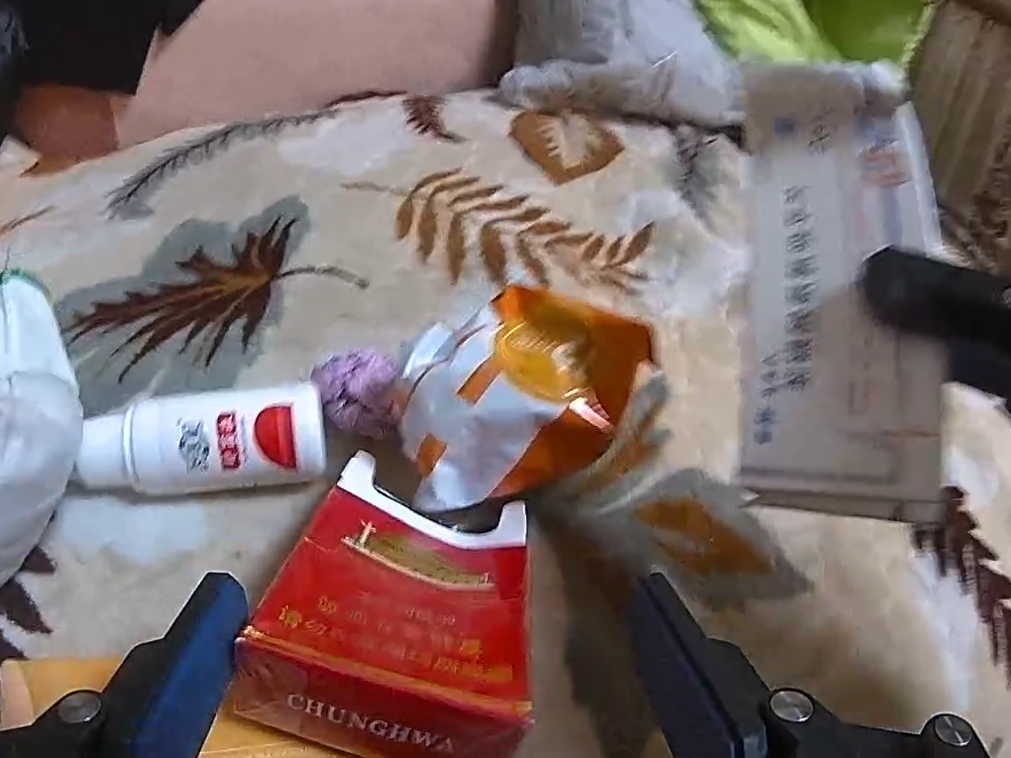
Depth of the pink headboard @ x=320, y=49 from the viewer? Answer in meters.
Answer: I'd say 0.454 meters.
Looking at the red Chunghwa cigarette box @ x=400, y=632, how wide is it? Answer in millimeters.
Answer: Close to 54 millimeters.
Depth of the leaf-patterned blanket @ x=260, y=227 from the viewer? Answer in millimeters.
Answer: Estimated at 292 millimeters.
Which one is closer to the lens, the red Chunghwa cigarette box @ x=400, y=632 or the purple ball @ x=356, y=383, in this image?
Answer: The red Chunghwa cigarette box is nearer the lens.
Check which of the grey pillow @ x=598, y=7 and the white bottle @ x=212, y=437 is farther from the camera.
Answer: the grey pillow
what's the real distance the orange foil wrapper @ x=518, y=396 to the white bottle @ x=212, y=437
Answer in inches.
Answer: 3.4 inches or so.
